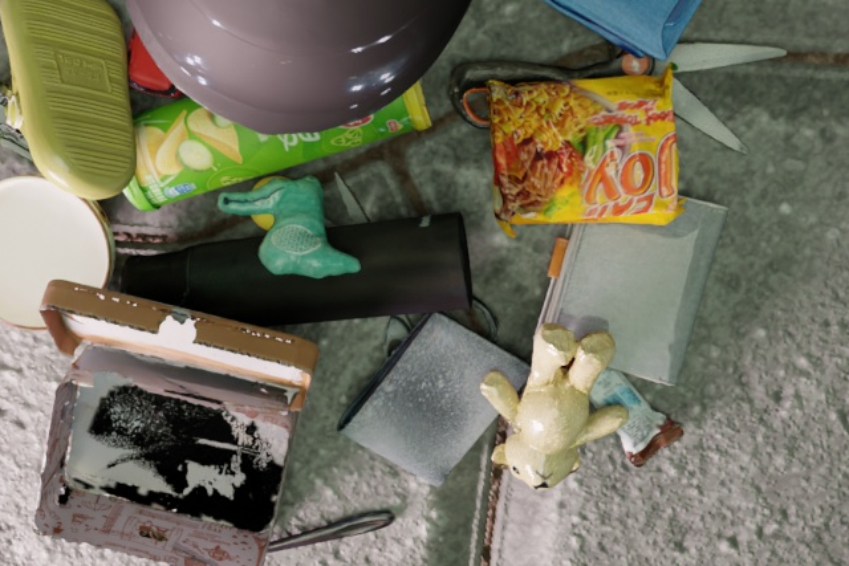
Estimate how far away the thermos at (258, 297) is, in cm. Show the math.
Opposite edges: (116, 288), (469, 255)
True size parallel to the image plane ≈ 24.8 cm
Apparent size = √((469 − 116)² + (288 − 255)²) = 355 px
Focal length ≈ 1220 px
Depth = focal length × true size / apparent size = 1220 × 24.8 / 355 = 85.2 cm
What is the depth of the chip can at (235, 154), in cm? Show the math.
Opposite edges: (121, 192), (426, 102)
True size parallel to the image plane ≈ 22.0 cm
Apparent size = √((426 − 121)² + (192 − 102)²) = 318 px
Depth = focal length × true size / apparent size = 1220 × 22.0 / 318 = 84.4 cm
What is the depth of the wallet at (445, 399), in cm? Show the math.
Opposite edges: (483, 336), (386, 459)
True size parallel to the image plane ≈ 11.4 cm
Apparent size = √((483 − 386)² + (459 − 336)²) = 157 px
Depth = focal length × true size / apparent size = 1220 × 11.4 / 157 = 88.6 cm
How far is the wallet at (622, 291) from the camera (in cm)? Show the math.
Opposite edges: (687, 198), (635, 378)
True size parallel to the image plane ≈ 13.1 cm
Apparent size = √((687 − 635)² + (378 − 198)²) = 187 px
Depth = focal length × true size / apparent size = 1220 × 13.1 / 187 = 85.5 cm
